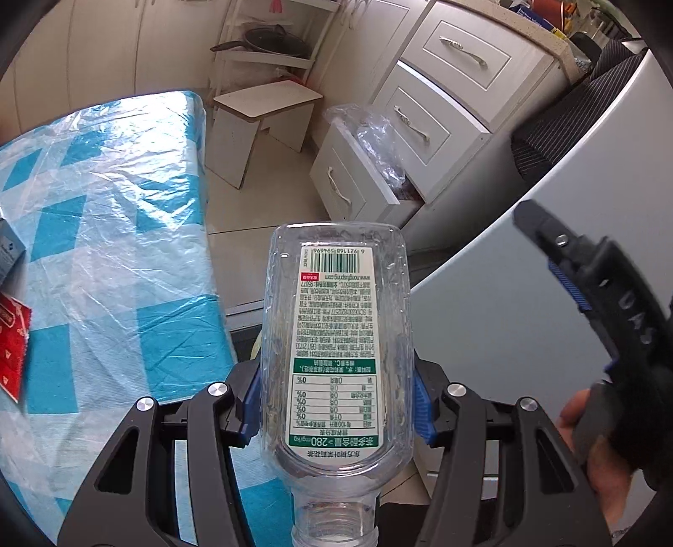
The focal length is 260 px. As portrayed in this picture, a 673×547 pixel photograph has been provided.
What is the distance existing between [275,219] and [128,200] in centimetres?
60.4

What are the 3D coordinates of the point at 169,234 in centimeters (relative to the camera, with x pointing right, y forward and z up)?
(-11.4, 15.1, 2.7)

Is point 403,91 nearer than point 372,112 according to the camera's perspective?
Yes

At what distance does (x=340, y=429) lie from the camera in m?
0.07

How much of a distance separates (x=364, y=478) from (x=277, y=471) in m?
0.03

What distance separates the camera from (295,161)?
2.988ft

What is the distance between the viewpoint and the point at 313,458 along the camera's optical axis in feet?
0.23

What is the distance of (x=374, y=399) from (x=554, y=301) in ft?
0.94

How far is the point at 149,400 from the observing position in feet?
0.21

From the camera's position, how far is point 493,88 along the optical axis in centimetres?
31.9

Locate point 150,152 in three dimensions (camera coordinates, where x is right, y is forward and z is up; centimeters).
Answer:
(-17.2, 17.7, 11.3)

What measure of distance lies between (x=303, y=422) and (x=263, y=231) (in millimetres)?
682

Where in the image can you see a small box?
(11, 248)

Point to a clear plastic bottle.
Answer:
[337,337]

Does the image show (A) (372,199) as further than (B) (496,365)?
Yes

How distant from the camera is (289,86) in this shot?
725mm

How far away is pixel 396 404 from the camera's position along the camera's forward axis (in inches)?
3.18

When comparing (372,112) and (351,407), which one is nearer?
(351,407)

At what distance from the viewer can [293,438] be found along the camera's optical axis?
0.07 meters
